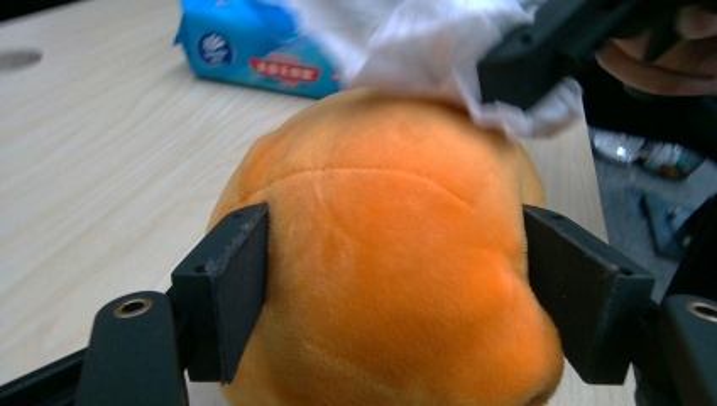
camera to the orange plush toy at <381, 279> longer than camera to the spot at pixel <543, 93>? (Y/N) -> N
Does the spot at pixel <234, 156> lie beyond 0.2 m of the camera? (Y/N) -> Y
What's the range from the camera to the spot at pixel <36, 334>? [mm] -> The camera is 160 mm from the spot at pixel <36, 334>.
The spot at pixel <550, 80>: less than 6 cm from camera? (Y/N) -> N
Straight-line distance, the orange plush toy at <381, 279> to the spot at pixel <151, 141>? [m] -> About 0.253 m, straight-line.
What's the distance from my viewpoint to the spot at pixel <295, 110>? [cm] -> The spot at pixel <295, 110> sits about 30.8 cm away.
